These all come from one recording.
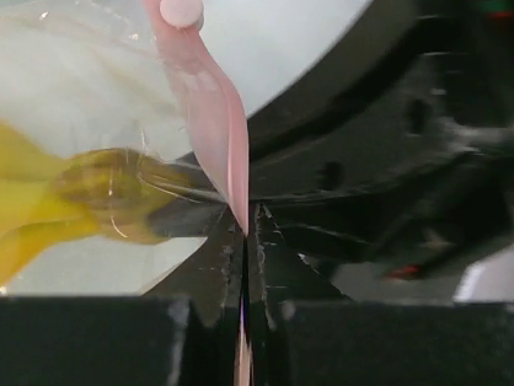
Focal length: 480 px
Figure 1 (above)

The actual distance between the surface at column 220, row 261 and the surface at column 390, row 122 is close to 5.6 cm.
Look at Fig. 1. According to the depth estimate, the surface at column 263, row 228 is 12.3 cm from the camera.
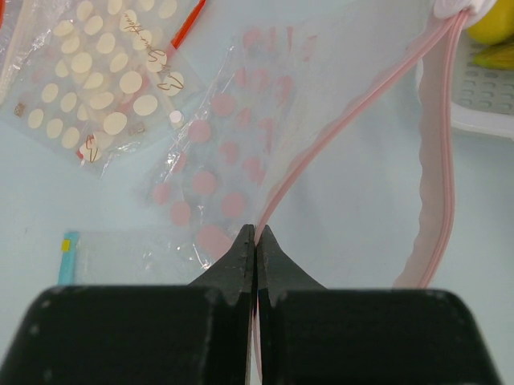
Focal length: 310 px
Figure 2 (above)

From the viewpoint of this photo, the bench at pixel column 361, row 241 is 28.9 cm away.
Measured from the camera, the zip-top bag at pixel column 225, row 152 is 34.0 cm away.
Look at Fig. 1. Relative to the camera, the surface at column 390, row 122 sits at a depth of 12.2 cm.
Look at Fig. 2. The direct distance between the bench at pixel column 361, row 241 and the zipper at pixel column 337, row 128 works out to 10.7 cm.
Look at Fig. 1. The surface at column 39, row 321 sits 3.5 cm from the camera.
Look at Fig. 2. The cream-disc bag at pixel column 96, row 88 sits 39.8 cm from the camera.
